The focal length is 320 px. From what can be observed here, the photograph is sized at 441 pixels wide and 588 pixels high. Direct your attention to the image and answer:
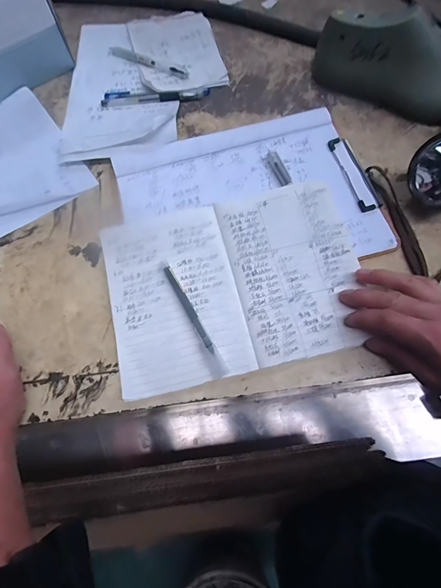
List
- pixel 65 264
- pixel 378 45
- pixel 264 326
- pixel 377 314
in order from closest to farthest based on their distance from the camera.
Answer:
1. pixel 377 314
2. pixel 264 326
3. pixel 65 264
4. pixel 378 45

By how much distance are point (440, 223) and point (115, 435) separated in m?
0.65

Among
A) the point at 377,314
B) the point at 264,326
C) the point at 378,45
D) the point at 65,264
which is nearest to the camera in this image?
the point at 377,314

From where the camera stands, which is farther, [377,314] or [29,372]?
[29,372]

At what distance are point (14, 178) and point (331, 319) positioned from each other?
0.44m

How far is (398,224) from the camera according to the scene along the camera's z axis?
38.5cm

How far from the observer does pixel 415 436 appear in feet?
2.05

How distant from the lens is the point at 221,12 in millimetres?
538

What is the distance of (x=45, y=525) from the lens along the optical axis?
388mm

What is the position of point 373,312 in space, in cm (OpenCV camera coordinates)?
(14.2, 1.7, 30.0)

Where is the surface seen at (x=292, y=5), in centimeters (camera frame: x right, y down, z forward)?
(12.6, -50.5, 56.9)

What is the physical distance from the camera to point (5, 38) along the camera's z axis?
0.43 meters

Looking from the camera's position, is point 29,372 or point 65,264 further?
point 65,264

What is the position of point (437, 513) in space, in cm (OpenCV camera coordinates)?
(24.4, 24.8, 36.6)

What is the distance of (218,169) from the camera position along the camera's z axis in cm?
41.9

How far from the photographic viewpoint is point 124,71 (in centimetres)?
49.9

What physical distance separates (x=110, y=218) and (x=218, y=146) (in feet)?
0.56

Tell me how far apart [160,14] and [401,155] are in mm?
466

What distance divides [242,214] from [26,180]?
0.29m

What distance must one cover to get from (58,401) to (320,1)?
2.472ft

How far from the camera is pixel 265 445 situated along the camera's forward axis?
63.7 cm

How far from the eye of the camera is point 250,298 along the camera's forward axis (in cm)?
34.4

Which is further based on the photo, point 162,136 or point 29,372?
point 162,136
